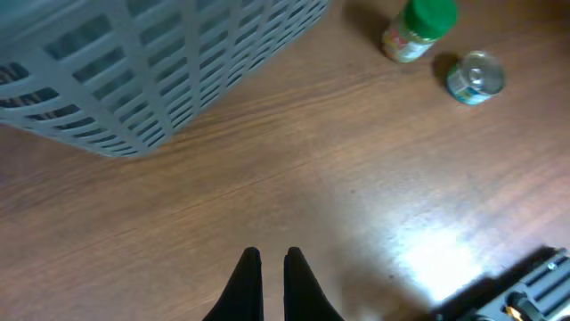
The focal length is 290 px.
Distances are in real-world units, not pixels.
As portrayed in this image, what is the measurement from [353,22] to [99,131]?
1.295ft

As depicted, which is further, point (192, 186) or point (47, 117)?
point (192, 186)

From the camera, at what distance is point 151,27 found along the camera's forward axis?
147 mm

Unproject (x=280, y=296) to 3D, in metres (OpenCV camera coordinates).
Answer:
(-0.006, 0.155, 0.331)

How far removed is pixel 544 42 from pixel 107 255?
0.78m

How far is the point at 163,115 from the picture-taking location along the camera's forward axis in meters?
0.25

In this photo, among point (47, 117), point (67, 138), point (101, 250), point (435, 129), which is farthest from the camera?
point (435, 129)

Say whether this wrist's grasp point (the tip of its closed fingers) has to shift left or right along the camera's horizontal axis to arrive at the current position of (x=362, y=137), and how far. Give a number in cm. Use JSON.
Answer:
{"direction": "right", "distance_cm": 10.9}

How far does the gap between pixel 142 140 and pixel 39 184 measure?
14.8 centimetres

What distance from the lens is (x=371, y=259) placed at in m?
0.36

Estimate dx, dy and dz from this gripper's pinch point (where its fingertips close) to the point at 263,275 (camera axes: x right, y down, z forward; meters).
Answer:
(-0.025, 0.099, 0.238)

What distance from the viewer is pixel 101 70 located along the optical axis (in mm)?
146

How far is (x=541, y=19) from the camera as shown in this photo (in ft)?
1.78

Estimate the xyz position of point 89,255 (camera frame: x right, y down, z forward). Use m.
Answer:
(-0.207, 0.100, 0.303)

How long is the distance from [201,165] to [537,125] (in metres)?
0.54

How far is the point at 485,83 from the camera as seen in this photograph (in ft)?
1.41

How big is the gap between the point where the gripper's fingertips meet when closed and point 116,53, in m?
0.13

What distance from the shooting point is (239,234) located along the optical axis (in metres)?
0.34

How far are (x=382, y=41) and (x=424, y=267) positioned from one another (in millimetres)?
333

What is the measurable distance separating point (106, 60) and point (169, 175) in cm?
21.3

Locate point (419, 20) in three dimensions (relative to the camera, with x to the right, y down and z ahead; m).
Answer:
(0.173, -0.182, 0.372)

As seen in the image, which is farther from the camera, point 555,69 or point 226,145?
point 555,69

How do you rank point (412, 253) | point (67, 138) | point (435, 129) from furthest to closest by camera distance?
point (435, 129) → point (412, 253) → point (67, 138)

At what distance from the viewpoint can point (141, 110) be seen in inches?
8.41

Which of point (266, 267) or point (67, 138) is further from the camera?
point (266, 267)

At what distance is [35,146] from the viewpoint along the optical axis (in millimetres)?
318

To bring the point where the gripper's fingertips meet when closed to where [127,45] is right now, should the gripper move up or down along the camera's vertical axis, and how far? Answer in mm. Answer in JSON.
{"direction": "up", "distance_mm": 92}
